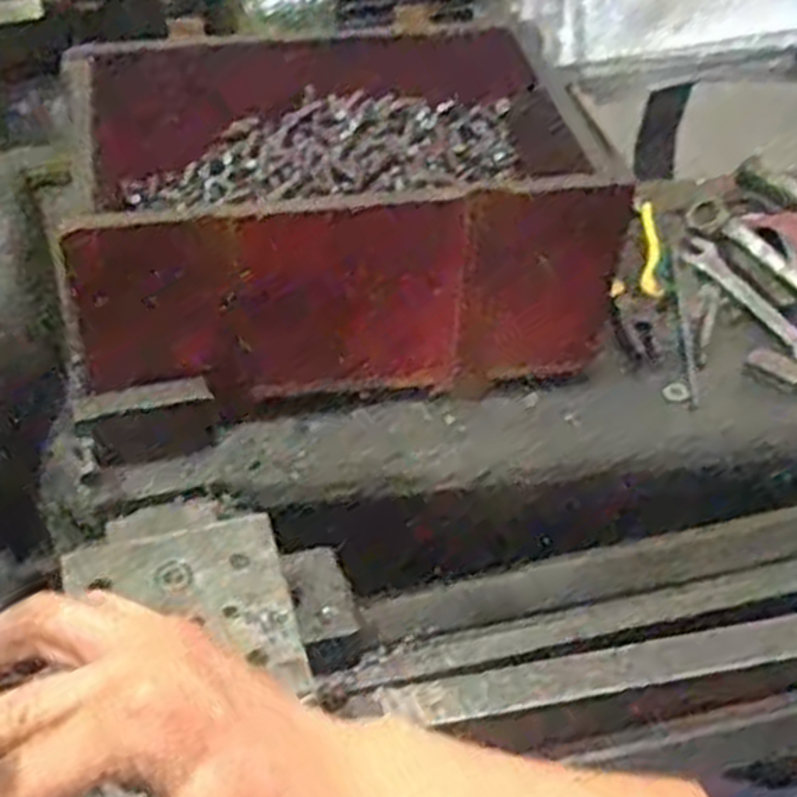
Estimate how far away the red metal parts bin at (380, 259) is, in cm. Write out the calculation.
Edges: (60, 234), (632, 205)
Physical size ≈ 42.4 cm
Size in the image = sqrt((632 - 60)^2 + (234 - 205)^2) = 573 px
Focal length ≈ 1070 px
Distance from the camera = focal length * physical size / size in the image = 1070 * 42.4 / 573 = 79.2 cm
